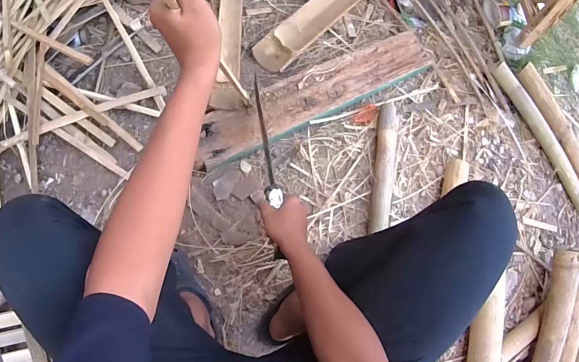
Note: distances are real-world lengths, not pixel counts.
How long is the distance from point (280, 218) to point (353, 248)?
13.1 centimetres

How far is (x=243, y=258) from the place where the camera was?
2.527 feet

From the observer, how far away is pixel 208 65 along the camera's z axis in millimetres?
380

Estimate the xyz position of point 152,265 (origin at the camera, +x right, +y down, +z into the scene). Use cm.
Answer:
(-12.7, 8.0, 33.1)

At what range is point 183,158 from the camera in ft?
1.19

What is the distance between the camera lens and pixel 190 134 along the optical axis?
1.214ft

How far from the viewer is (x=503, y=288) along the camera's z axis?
0.76m

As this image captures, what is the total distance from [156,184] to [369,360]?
0.31 metres

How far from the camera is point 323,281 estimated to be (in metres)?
0.49

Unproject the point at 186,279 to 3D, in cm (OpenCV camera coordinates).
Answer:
(-19.4, 19.0, 68.7)

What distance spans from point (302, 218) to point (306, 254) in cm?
9.1

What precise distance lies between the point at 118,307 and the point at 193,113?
204mm

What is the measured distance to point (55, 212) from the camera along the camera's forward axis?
0.32m

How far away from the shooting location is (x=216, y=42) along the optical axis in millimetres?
381

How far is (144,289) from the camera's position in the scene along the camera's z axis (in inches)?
12.54

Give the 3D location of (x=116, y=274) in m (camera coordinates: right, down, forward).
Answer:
(-0.151, 0.084, 0.301)
